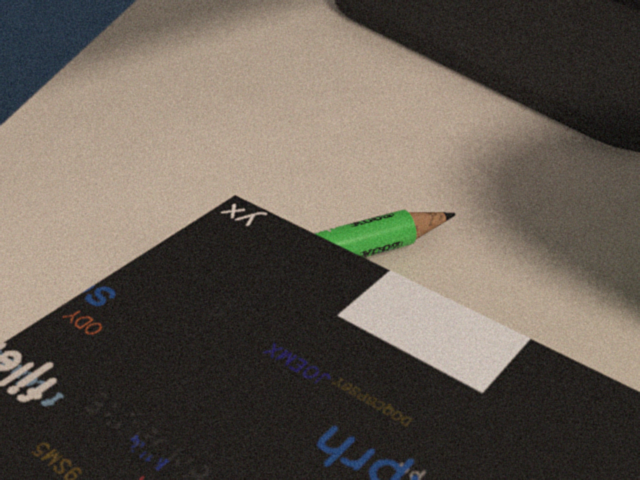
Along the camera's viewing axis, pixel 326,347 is 17 cm out.
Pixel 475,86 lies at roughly 33 cm from the camera.
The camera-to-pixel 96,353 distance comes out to 16 cm.
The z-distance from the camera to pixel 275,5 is 38 cm.
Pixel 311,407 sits 16 cm from the camera.
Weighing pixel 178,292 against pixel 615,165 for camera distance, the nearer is pixel 178,292.
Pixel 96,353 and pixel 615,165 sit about 18 cm from each other.
